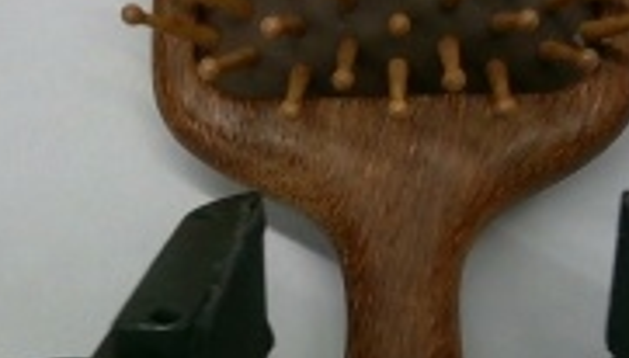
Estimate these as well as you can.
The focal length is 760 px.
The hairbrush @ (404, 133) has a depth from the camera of 10.3 cm.
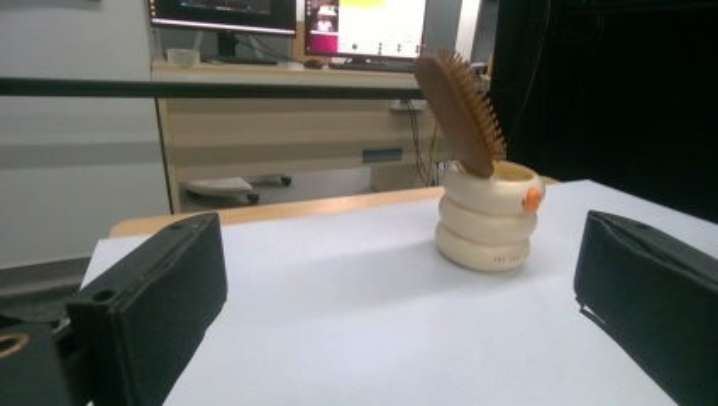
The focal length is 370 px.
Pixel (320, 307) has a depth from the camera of 31.1 cm.
